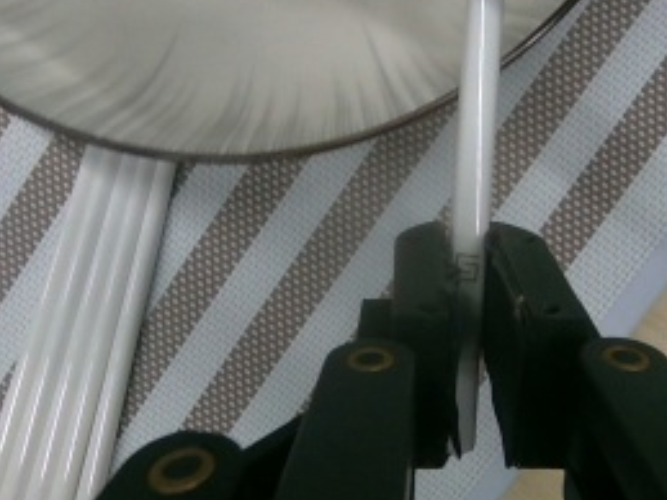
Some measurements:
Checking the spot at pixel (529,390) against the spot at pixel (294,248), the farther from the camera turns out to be the spot at pixel (294,248).
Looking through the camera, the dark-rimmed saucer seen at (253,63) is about 0.130 meters away.
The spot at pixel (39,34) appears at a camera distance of 0.130 meters.
